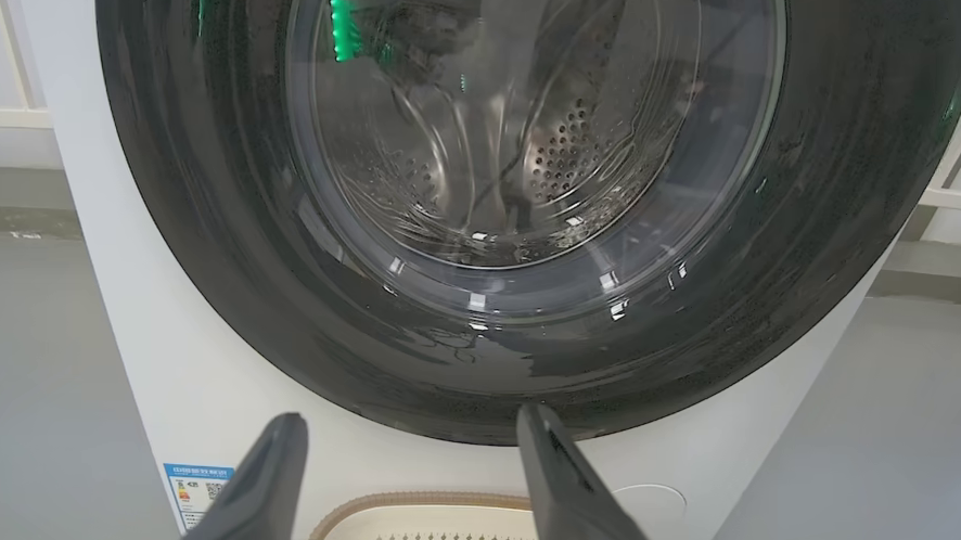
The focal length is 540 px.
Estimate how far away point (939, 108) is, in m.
0.265
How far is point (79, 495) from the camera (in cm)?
58.3
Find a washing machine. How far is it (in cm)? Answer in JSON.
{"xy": [484, 182], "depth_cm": 38.6}
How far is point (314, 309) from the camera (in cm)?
35.9
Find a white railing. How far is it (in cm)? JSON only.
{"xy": [30, 120], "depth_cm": 105.9}
